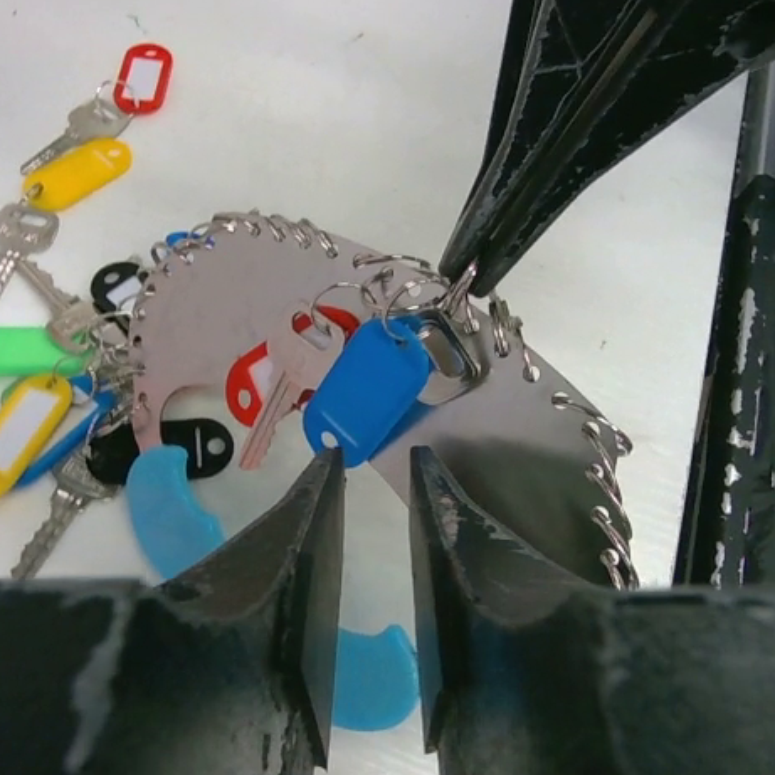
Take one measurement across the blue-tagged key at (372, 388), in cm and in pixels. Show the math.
True size ≈ 2.3 cm
Opposite edges: (335, 363), (411, 414)
Apparent size = √((411 - 335)² + (414 - 363)²) = 92 px
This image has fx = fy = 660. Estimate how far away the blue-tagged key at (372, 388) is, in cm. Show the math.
Distance from the camera = focal length × true size / apparent size = 660 × 2.3 / 92 = 16.5 cm
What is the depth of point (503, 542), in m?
0.091
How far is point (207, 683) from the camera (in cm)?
4.9
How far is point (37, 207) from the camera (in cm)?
26.6
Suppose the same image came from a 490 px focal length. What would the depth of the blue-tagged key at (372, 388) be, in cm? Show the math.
Distance from the camera = focal length × true size / apparent size = 490 × 2.3 / 92 = 12.2 cm
